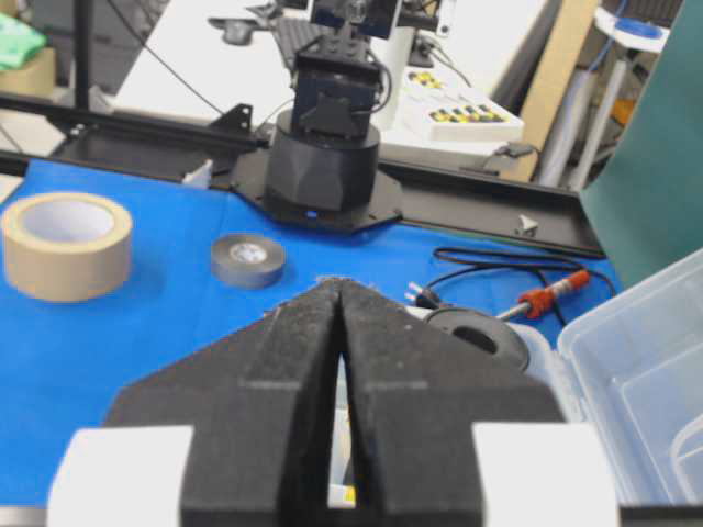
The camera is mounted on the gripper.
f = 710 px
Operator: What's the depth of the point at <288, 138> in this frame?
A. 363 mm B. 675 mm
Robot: B
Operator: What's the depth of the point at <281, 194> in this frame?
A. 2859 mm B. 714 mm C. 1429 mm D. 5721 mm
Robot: B
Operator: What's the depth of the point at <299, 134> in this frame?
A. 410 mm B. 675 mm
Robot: B
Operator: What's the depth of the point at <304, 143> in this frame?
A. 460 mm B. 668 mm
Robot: B
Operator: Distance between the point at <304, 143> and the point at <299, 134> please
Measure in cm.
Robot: 1.3 cm
